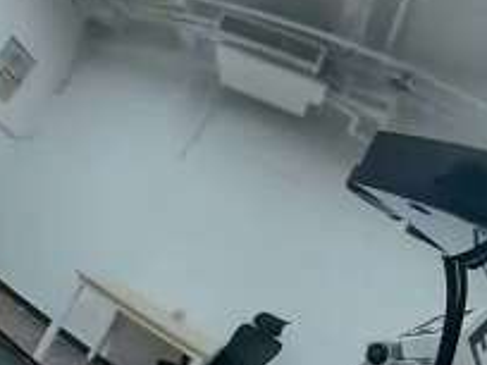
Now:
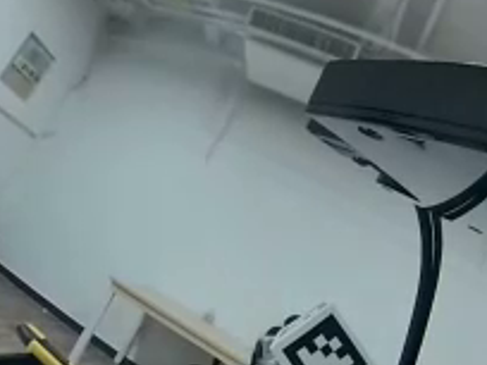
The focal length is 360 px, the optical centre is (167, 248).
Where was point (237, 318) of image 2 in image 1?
[207, 316]
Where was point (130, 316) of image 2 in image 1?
[101, 312]
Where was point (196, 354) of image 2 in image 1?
[166, 350]
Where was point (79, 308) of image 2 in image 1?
[49, 303]
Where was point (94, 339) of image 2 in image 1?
[62, 333]
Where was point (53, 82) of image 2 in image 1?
[34, 85]
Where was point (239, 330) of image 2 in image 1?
[209, 328]
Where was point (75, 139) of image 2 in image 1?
[53, 141]
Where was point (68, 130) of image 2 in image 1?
[47, 132]
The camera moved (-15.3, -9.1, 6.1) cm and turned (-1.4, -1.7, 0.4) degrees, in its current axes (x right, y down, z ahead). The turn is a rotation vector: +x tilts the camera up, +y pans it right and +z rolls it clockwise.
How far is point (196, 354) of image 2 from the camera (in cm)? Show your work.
In image 1: (166, 350)
Lens distortion: small
Corrected for the turn = (166, 350) rotated by (1.4, 1.7, -0.4) degrees = (177, 341)
Disparity in x = 177 - 196 = -19 px
Pixels from centre = 177 - 167 = 10 px
Depth = (focal length * move right - pixels from centre * move ahead) / disparity = (360 * (-15.3) - 10 * 6.1) / (-19) = (-5508 - 61) / (-19) = -5569 / (-19) = 293.1 cm
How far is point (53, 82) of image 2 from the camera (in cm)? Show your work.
In image 1: (34, 85)
Lens distortion: too large to triangulate
Estimated depth ≈ 352.3 cm
